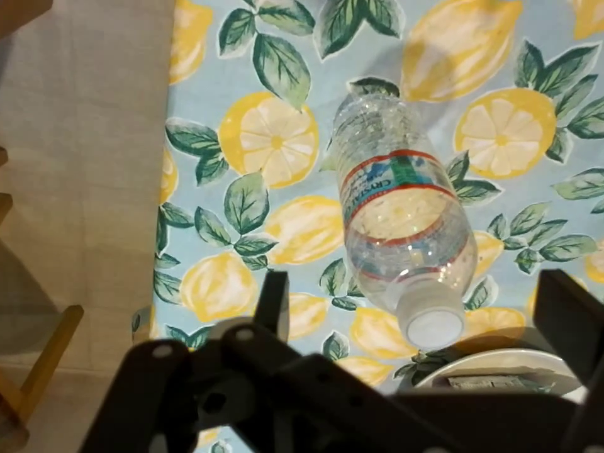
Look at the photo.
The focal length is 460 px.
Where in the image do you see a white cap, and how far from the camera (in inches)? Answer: (433, 321), 7.3 in
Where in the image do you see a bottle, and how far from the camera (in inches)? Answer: (401, 208), 8.3 in
